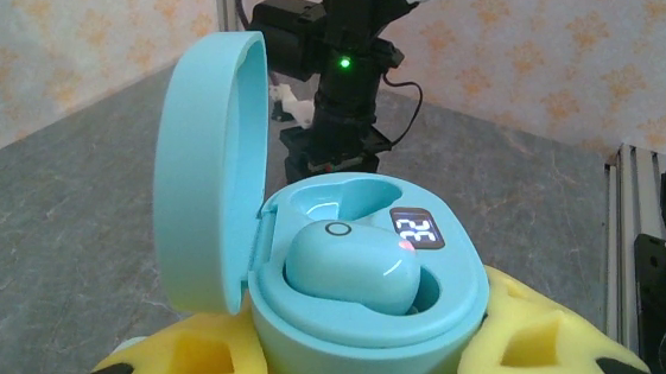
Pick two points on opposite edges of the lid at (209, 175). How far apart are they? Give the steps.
Physical size ≈ 4.0 cm
Opposite edges: (200, 312), (219, 33)
Size in pixels = √((219 - 200)² + (312 - 33)²) = 280 px
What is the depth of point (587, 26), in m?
0.660
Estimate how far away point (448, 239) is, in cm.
8.5
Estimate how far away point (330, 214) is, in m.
0.100
